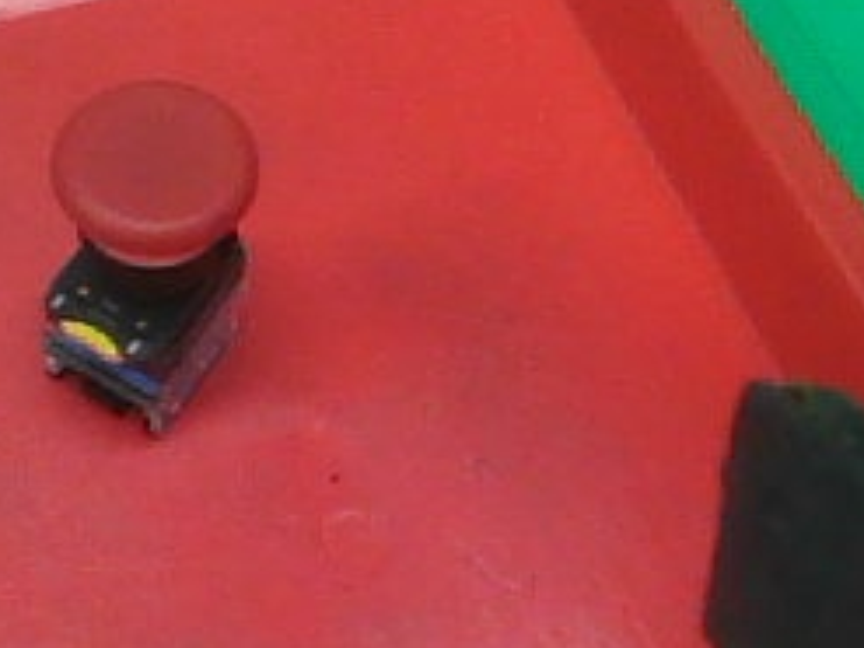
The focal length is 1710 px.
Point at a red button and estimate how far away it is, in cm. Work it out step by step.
Location: (155, 162)
Edges: (54, 173), (257, 173)
Apparent size = 257 - 54 = 203 px
Real size ≈ 3.7 cm
Distance = focal length * real size / apparent size = 1710 * 3.7 / 203 = 31.2 cm
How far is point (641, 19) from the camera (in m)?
0.425
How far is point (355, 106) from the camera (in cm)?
42.3
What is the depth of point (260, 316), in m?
0.383
